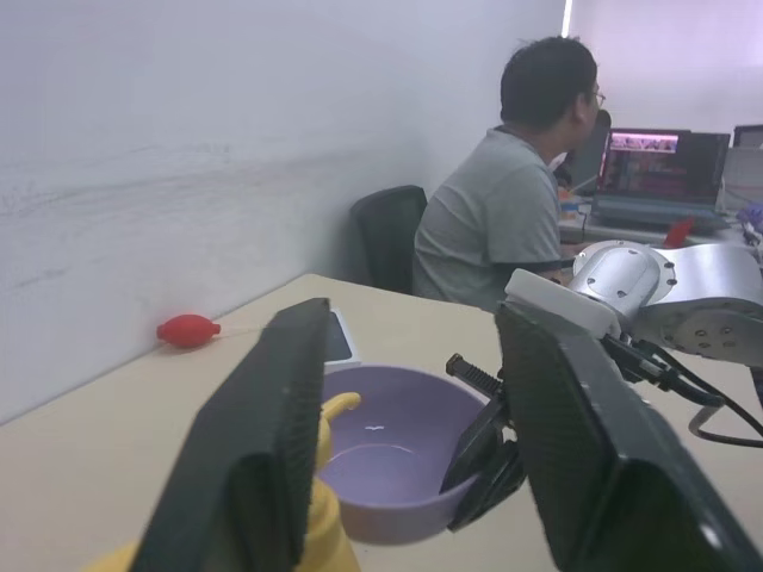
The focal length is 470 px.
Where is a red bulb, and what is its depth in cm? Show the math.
Position in the image: (188, 330)
Endpoints: (156, 331), (219, 331)
Span in pixels = 219 - 156 = 63 px
Actual span ≈ 8.6 cm
Depth = focal length · actual span / span in pixels = 470 · 8.6 / 63 = 64.2 cm
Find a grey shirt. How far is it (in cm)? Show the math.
Position in the image: (491, 215)
Endpoints: (439, 190), (522, 263)
Span in pixels = √((522 - 439)² + (263 - 190)²) = 111 px
Actual span ≈ 24.4 cm
Depth = focal length · actual span / span in pixels = 470 · 24.4 / 111 = 103.3 cm
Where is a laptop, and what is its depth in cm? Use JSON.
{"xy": [647, 160], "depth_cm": 141.7}
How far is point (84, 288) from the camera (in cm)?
57.5
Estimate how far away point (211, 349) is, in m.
0.68
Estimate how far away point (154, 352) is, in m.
0.66
